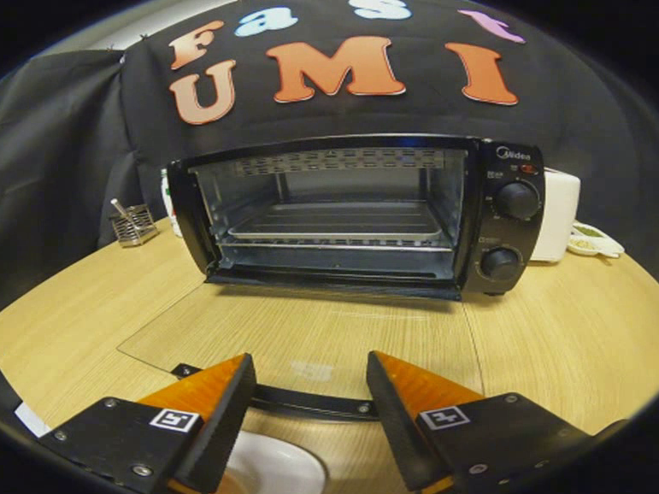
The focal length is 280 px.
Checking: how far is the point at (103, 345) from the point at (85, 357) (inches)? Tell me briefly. 1.2 in or so.
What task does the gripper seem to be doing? It seems to be opening or closing the door of a toaster oven.
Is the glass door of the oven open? Yes, it is open.
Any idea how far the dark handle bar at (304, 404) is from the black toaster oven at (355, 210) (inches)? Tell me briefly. ~11.4 in
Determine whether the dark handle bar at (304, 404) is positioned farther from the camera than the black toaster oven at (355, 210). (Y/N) N
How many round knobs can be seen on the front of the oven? There are two round knobs.
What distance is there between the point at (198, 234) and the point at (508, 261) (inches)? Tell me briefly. Straight line: 12.4 in.
